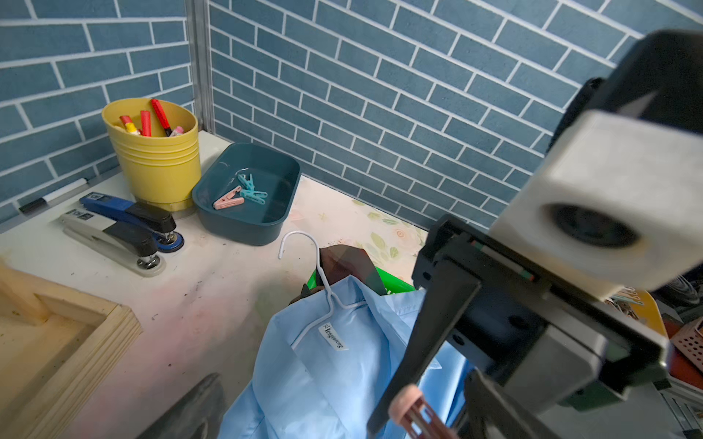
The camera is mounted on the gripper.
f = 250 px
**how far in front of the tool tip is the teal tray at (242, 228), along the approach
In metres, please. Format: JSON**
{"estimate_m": 0.320}

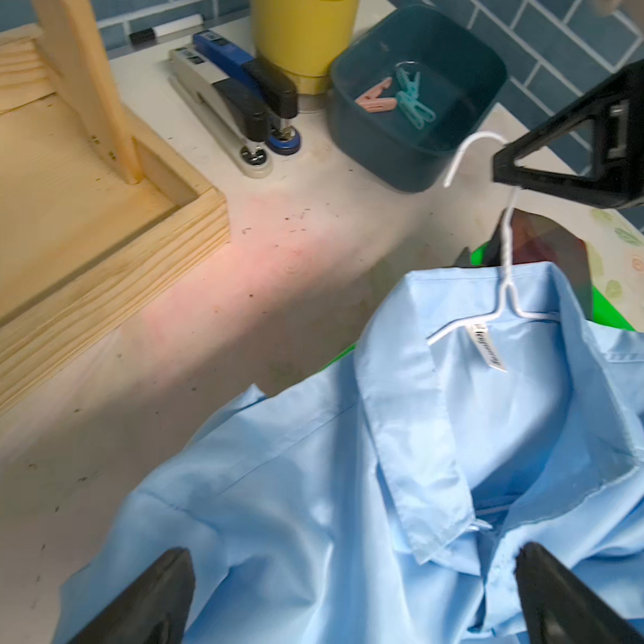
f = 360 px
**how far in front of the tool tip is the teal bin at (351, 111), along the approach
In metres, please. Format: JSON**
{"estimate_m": 0.371}

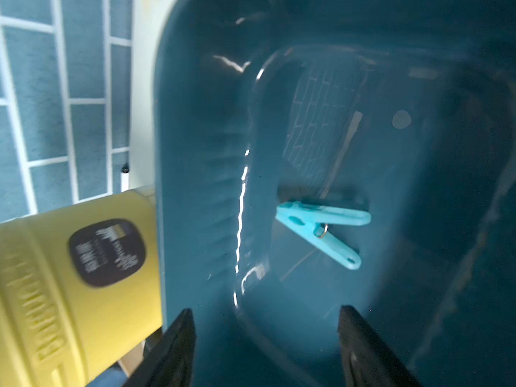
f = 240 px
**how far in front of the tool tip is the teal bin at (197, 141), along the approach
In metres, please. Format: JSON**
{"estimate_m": 0.075}

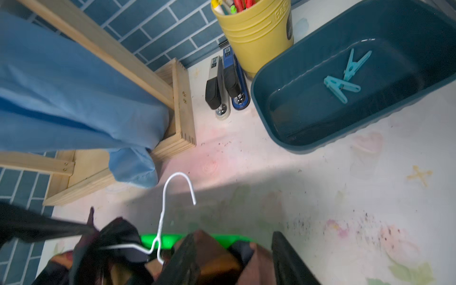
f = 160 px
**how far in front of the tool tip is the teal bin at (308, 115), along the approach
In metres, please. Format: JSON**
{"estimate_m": 0.226}

